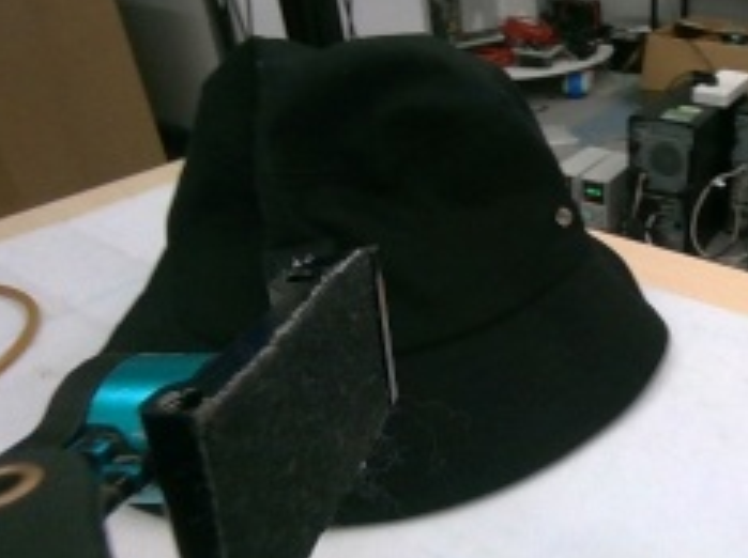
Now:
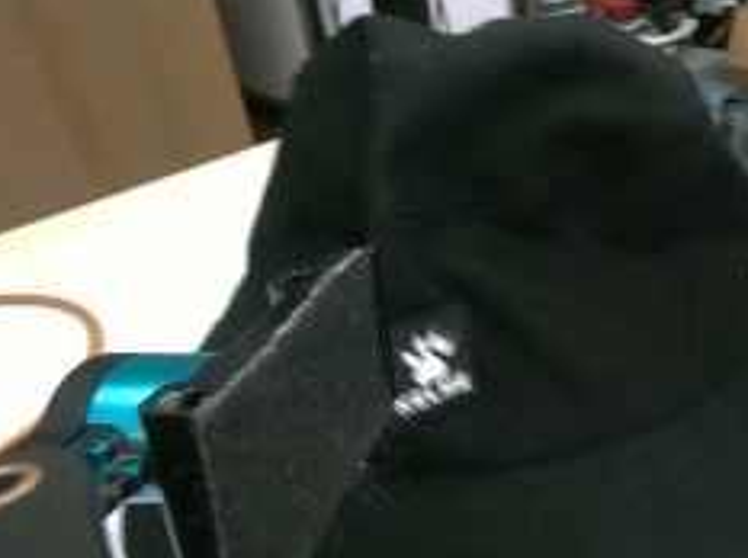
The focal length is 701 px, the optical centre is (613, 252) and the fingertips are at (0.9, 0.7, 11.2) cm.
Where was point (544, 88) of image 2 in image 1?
[385, 85]
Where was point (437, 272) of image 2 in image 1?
[311, 217]
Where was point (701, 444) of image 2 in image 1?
[516, 341]
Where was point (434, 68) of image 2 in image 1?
[304, 73]
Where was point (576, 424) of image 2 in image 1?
[421, 329]
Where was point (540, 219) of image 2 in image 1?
[391, 182]
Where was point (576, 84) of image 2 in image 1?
[408, 82]
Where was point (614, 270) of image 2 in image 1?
[448, 218]
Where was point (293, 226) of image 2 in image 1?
[201, 195]
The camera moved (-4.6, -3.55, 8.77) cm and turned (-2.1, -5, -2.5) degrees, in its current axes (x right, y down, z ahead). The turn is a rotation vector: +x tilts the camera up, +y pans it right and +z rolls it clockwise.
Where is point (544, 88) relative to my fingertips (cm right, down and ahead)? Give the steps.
Same point in image 1: (385, 85)
Lens distortion: small
With the camera's turn undone = (385, 85) rotated by (2.1, 5, 2.5) degrees = (457, 54)
Disparity in x = 457 − 544 = -87 px
Pixels from centre = 457 − 613 = -156 px
Depth = (focal length × move right − pixels from centre × move ahead) / disparity = (701 × (-4.6) − (-156) × 8.77) / (-87) = (-3224.6 − (-1368.12)) / (-87) = -1856.48 / (-87) = 21.3 cm
Right of the camera = (x − centre x) × depth / focal length = (544 − 613) × 21.3 / 701 = -2.1 cm
Down from the camera = (y − centre y) × depth / focal length = (88 − 252) × 21.3 / 701 = -5.0 cm
From the fingertips = (right, down, depth) − fingertips = (-2.1, -5.0, 21.3) − (0.9, 0.7, 11.2) = (-3.0, -5.7, 10.1) cm
Between the fingers? no
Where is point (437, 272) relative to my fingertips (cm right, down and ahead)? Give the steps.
Same point in image 1: (311, 217)
Lens distortion: small
With the camera's turn undone = (311, 217) rotated by (2.1, 5, 2.5) degrees = (383, 181)
Disparity in y = 181 − 272 = -91 px
Pixels from centre = 181 − 252 = -71 px
Depth = (focal length × move down − pixels from centre × move ahead) / disparity = (701 × (-3.55) − (-71) × 8.77) / (-91) = (-2488.55 − (-622.67)) / (-91) = -1865.88 / (-91) = 20.5 cm
Right of the camera = (x − centre x) × depth / focal length = (437 − 613) × 20.5 / 701 = -5.1 cm
Down from the camera = (y − centre y) × depth / focal length = (272 − 252) × 20.5 / 701 = 0.6 cm
From the fingertips = (right, down, depth) − fingertips = (-5.1, 0.6, 20.5) − (0.9, 0.7, 11.2) = (-6.0, -0.1, 9.3) cm
Between the fingers? no
